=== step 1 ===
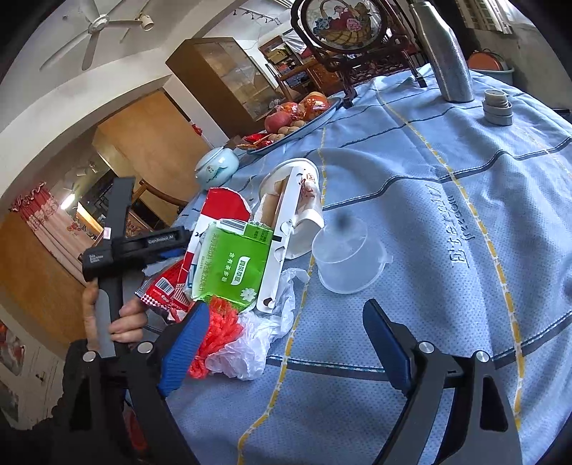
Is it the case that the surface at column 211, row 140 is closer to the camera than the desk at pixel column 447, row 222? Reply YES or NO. NO
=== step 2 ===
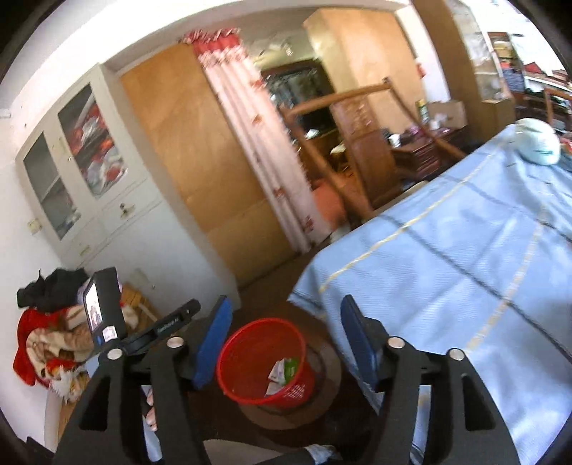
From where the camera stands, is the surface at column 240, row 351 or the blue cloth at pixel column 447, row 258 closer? the blue cloth at pixel column 447, row 258
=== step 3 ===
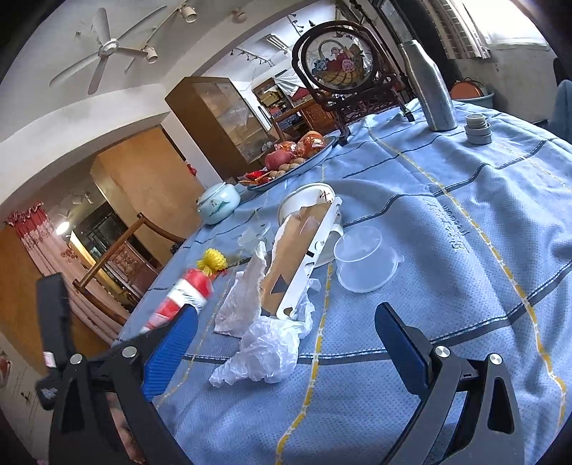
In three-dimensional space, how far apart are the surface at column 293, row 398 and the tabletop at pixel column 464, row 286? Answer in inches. around 5.4in
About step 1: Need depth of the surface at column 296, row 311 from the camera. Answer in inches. around 6.4in
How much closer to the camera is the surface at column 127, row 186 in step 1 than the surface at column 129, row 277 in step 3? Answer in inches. 25.1in
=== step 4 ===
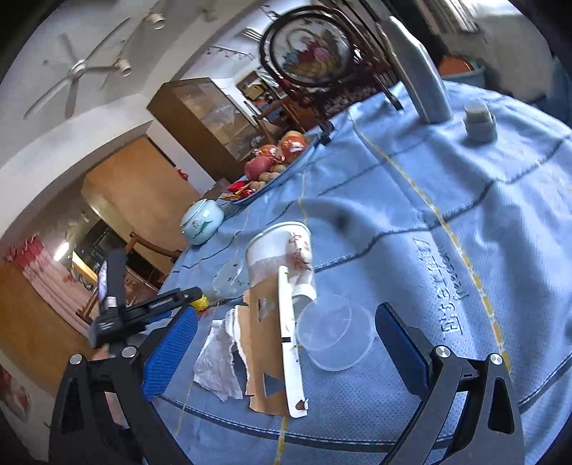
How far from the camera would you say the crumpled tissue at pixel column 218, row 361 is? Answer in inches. around 7.0in
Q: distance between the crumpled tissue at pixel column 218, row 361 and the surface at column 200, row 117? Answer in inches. around 102.3in
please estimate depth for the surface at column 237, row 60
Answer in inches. around 123.5in
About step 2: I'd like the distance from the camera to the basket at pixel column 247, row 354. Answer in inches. around 19.2in
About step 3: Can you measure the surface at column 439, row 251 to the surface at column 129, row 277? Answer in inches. around 43.7in
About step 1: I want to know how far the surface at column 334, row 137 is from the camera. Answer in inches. around 14.0in
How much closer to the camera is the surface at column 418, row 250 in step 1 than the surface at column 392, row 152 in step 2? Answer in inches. 54.2in
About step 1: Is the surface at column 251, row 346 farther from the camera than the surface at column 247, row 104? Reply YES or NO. NO
